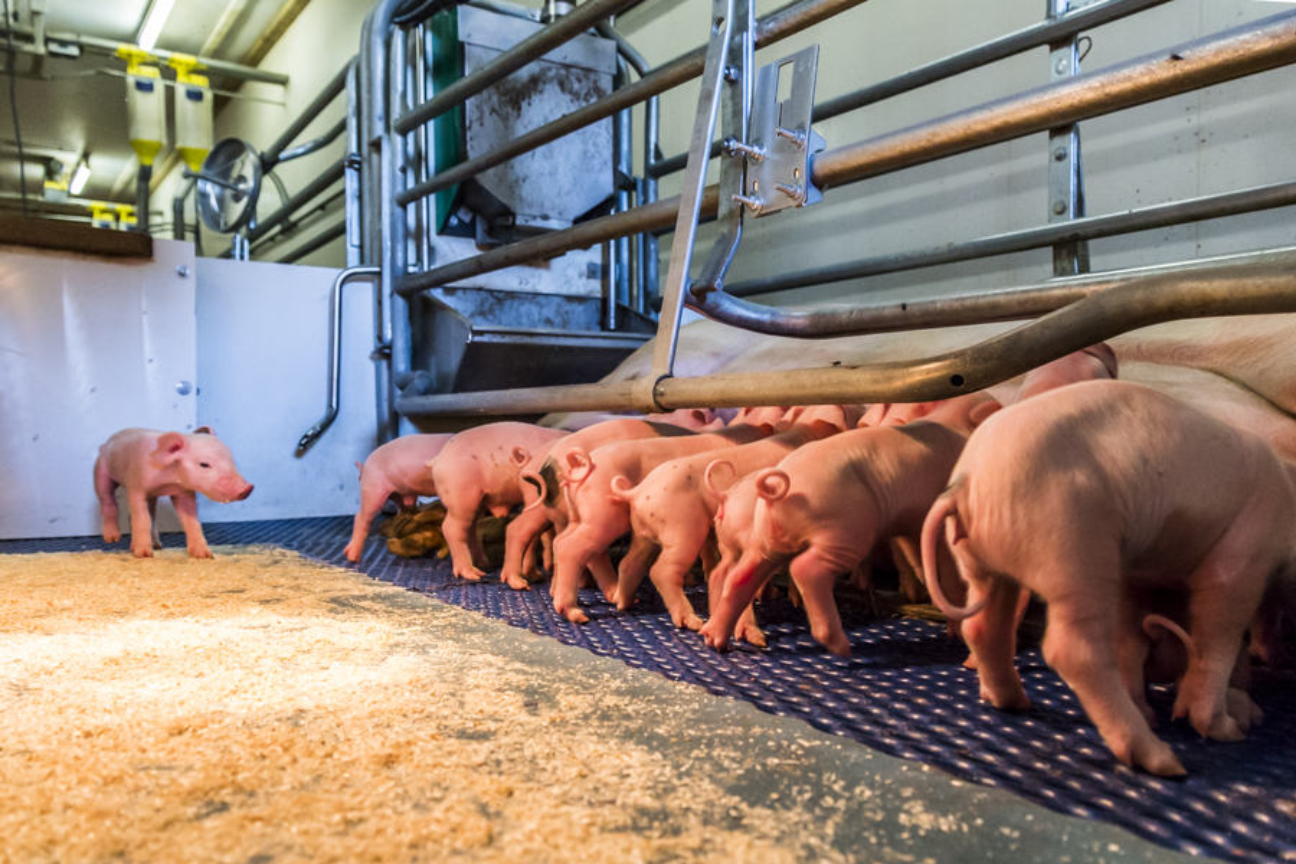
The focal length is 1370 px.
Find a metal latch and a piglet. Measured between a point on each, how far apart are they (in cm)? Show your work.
Metal latch: at (782, 136), depth ≈ 166.5 cm
Piglet: at (1129, 546), depth ≈ 116.6 cm
Gap in the image plane ≈ 54.6 cm
Depth gap = 166.5 − 116.6 = 49.9 cm
Total distance = √(gap in the image plane² + depth gap²) = √(54.6² + 49.9²) = 74.0 cm
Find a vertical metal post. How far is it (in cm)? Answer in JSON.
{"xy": [393, 215], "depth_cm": 266.8}
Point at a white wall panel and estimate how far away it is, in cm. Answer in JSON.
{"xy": [284, 386], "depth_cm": 269.3}
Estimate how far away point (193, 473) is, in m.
2.052
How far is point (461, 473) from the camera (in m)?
1.893
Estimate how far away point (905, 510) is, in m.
1.443
